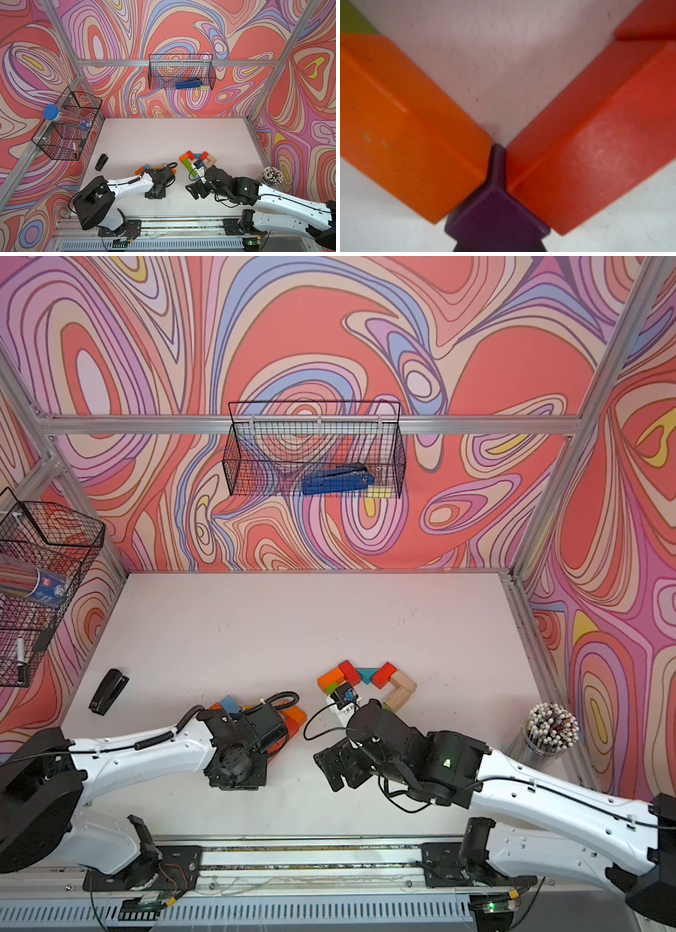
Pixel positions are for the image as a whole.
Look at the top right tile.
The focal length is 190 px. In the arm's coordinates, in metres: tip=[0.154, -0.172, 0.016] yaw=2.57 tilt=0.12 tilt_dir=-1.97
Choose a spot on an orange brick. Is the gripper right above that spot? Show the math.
Orange brick: at (385, 122)
Going straight down, the gripper lands at: (497, 231)
Error right in the picture ≈ -0.032 m
Error up in the picture ≈ 0.061 m
Picture right, in the arm's axes = (cos(yaw), sin(yaw)) = (cos(2.57), sin(2.57)) = (-0.841, 0.541)
Picture up, in the arm's axes = (-sin(yaw), cos(yaw)) = (-0.541, -0.841)
Move = error right · picture right + error up · picture up = -0.032 · (-0.841, 0.541) + 0.061 · (-0.541, -0.841) = (-0.006, -0.069) m
Goal = tip + move = (0.154, -0.172) + (-0.006, -0.069) = (0.148, -0.241) m
Distance to move = √((-0.006)² + (-0.069)²) = 0.069 m
Lined up (within 0.02 m)? 0.069 ≥ 0.02, so no
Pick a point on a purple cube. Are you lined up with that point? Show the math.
Purple cube: at (496, 227)
Going straight down, the gripper lands at: (497, 231)
Error right in the picture ≈ 0.000 m
Error up in the picture ≈ 0.025 m
Picture right, in the arm's axes = (cos(yaw), sin(yaw)) = (cos(2.57), sin(2.57)) = (-0.841, 0.541)
Picture up, in the arm's axes = (-sin(yaw), cos(yaw)) = (-0.541, -0.841)
Move = error right · picture right + error up · picture up = 0.000 · (-0.841, 0.541) + 0.025 · (-0.541, -0.841) = (-0.014, -0.021) m
Goal = tip + move = (0.154, -0.172) + (-0.014, -0.021) = (0.140, -0.193) m
Distance to move = √((-0.014)² + (-0.021)²) = 0.025 m
Lined up (within 0.02 m)? 0.025 ≥ 0.02, so no
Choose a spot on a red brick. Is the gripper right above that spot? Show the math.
Red brick: at (614, 140)
Going straight down, the gripper lands at: (497, 231)
Error right in the picture ≈ 0.035 m
Error up in the picture ≈ 0.057 m
Picture right, in the arm's axes = (cos(yaw), sin(yaw)) = (cos(2.57), sin(2.57)) = (-0.841, 0.541)
Picture up, in the arm's axes = (-sin(yaw), cos(yaw)) = (-0.541, -0.841)
Move = error right · picture right + error up · picture up = 0.035 · (-0.841, 0.541) + 0.057 · (-0.541, -0.841) = (-0.060, -0.029) m
Goal = tip + move = (0.154, -0.172) + (-0.060, -0.029) = (0.094, -0.201) m
Distance to move = √((-0.060)² + (-0.029)²) = 0.067 m
Lined up (within 0.02 m)? 0.067 ≥ 0.02, so no
